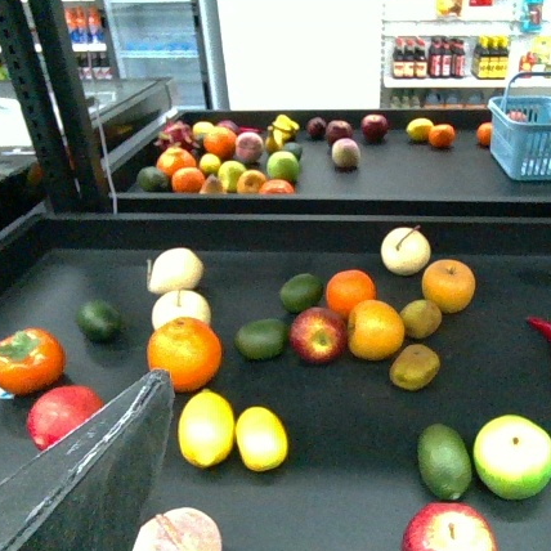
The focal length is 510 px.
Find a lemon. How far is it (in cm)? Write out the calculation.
Location: (260, 438)
Edges: (252, 408), (271, 470)
Size in the image = √((271 − 252)² + (470 − 408)²) = 65 px
True size ≈ 7.7 cm
Distance from the camera = focal length × true size ÷ size in the image = 510 × 7.7 ÷ 65 = 60.4 cm
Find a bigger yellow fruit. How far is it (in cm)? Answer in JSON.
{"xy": [205, 428], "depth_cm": 58.1}
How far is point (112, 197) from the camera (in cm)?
111.4
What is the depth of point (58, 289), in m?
0.948
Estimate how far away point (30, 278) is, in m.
0.981
